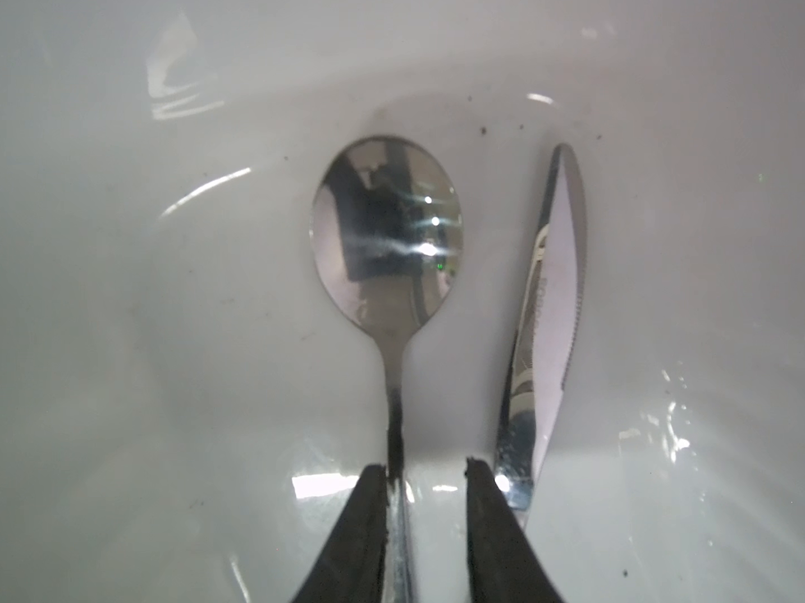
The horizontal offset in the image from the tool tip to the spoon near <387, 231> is 0.007 m to the left.
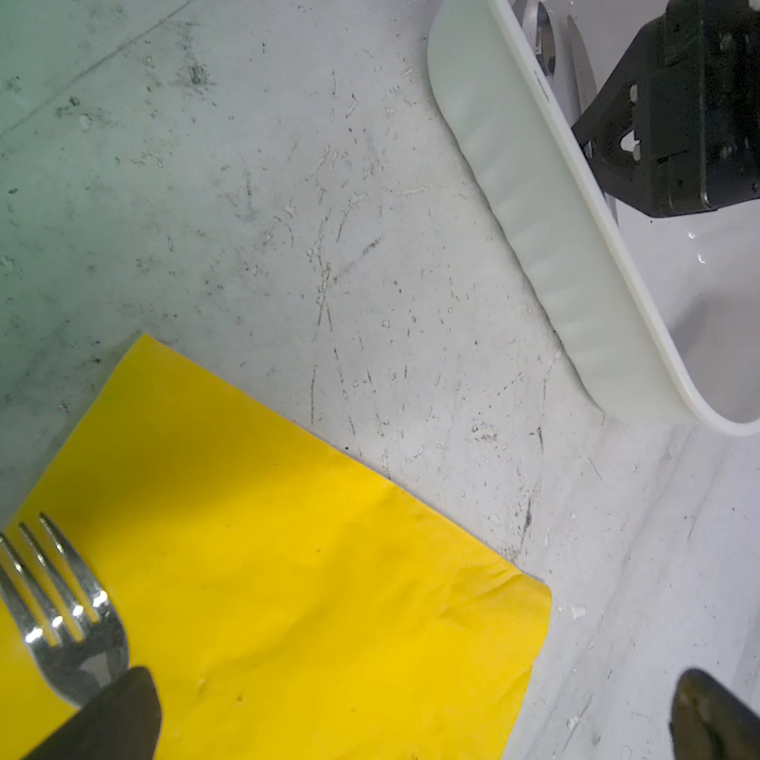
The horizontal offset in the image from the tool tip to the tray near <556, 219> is 0.060 m to the right.
